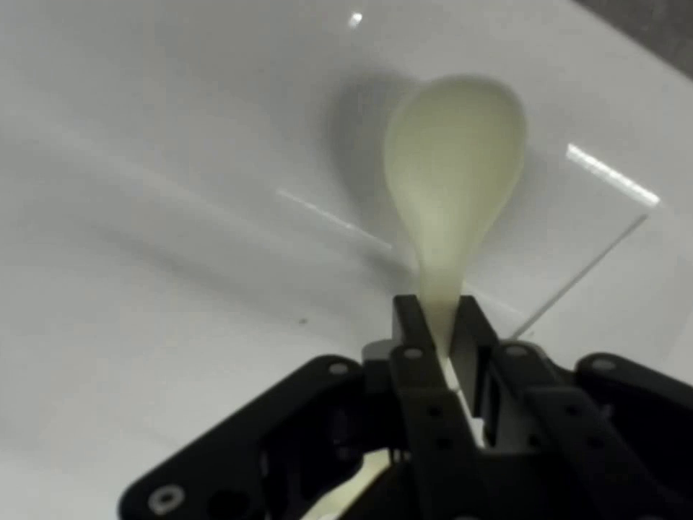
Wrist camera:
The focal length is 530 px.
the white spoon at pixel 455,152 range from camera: 6.1 in
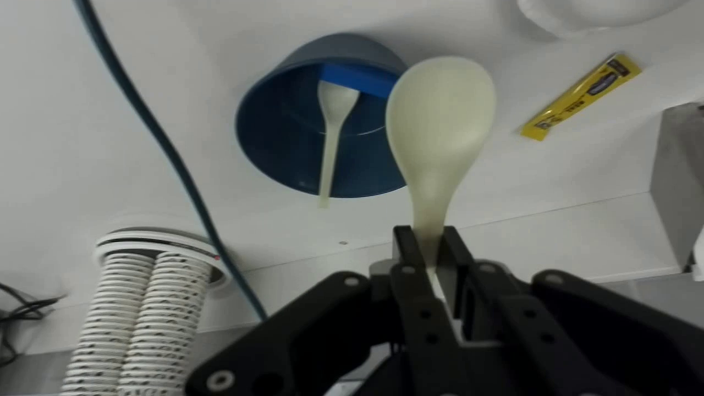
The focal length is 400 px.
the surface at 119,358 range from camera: 21.7 in
